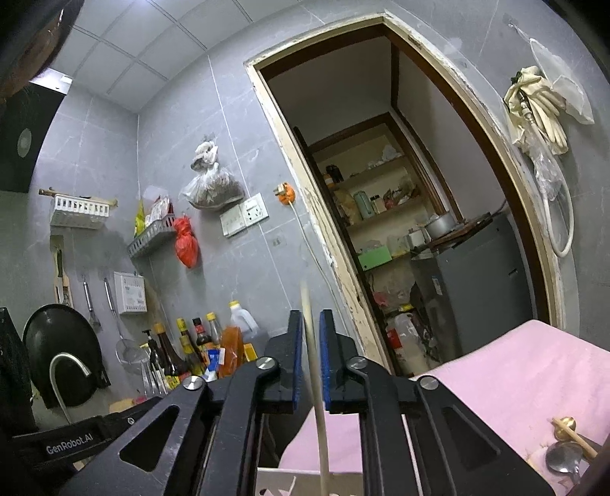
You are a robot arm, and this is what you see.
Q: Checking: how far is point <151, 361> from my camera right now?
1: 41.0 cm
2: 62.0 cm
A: 2
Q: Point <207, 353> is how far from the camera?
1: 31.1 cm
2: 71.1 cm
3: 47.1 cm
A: 2
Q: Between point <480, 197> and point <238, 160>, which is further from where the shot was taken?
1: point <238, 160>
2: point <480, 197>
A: 2
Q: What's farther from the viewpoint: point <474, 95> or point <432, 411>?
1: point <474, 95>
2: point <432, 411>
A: 1
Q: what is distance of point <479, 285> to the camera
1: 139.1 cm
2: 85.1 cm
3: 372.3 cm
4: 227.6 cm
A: 2
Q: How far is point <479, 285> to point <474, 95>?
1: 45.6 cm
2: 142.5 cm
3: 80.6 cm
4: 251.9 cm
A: 3
